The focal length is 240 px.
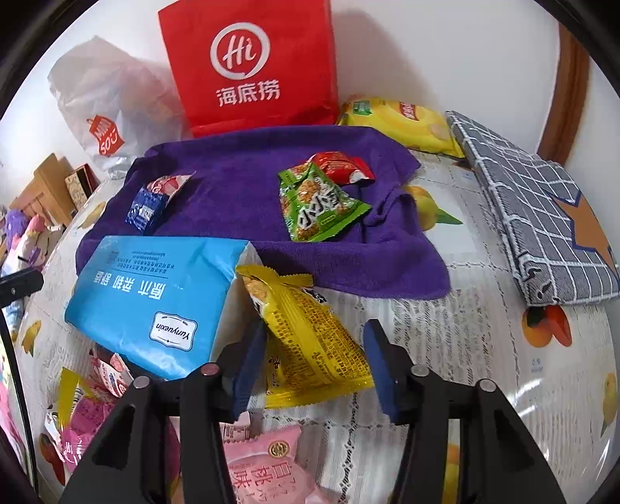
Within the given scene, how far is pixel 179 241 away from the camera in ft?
0.420

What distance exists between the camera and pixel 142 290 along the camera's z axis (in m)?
0.108

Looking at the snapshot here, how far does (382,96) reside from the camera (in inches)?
12.80

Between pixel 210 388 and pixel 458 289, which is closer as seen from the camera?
pixel 210 388

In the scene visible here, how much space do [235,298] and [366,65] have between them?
0.404m

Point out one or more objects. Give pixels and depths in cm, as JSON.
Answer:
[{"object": "blue tissue pack", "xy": [155, 306], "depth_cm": 10.3}, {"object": "pink snack packet", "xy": [264, 461], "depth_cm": 8.7}]

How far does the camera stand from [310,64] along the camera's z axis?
0.206 meters

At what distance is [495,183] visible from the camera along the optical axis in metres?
0.182

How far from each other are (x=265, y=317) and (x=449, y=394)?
0.278 feet

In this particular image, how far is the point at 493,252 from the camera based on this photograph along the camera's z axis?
7.05 inches

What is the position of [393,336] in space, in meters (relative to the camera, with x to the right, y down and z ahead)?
(0.051, 0.048, 0.147)

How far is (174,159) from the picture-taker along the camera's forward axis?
29.6cm

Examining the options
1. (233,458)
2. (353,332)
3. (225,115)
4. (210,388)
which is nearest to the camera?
(210,388)

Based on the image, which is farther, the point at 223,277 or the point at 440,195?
the point at 440,195

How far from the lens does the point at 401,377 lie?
0.072 metres

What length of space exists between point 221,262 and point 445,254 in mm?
171

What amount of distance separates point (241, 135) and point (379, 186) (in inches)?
8.21

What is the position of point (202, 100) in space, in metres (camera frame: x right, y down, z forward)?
(-0.161, -0.234, 0.255)
